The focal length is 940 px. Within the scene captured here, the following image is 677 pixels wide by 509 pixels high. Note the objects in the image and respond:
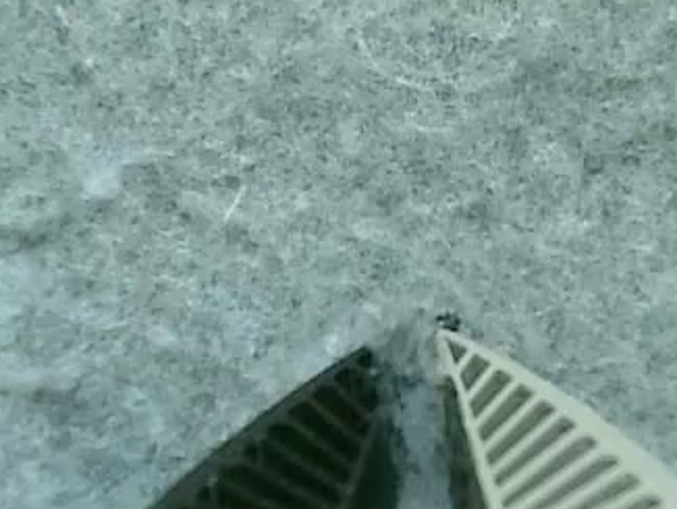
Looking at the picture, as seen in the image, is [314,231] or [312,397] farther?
[314,231]

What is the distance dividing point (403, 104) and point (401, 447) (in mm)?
49

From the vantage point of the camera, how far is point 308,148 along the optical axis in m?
0.138

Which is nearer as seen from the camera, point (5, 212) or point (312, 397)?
point (312, 397)

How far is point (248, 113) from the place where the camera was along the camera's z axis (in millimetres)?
140

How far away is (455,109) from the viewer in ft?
0.439

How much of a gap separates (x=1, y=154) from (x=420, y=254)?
0.212ft

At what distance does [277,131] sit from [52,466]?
0.058 metres

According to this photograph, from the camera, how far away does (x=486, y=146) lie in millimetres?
133

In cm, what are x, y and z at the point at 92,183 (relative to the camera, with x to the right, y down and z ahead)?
(-3.6, -1.1, 14.5)

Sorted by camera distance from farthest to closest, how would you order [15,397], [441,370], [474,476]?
[15,397] → [441,370] → [474,476]

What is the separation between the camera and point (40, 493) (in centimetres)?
14.5

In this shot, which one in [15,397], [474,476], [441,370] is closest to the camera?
[474,476]

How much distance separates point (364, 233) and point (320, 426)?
33 millimetres

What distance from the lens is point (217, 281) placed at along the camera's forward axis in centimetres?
14.1

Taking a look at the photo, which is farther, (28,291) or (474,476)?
(28,291)

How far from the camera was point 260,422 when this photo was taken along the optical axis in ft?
0.364

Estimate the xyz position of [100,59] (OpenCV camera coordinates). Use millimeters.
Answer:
(-35, -29, 145)

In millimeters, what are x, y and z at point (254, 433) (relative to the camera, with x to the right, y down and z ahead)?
(-9, 20, 109)

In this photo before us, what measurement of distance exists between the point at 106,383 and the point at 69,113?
1.59 inches

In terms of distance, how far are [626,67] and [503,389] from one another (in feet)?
0.166

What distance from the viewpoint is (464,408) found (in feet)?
0.364

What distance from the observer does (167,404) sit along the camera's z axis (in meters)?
0.142
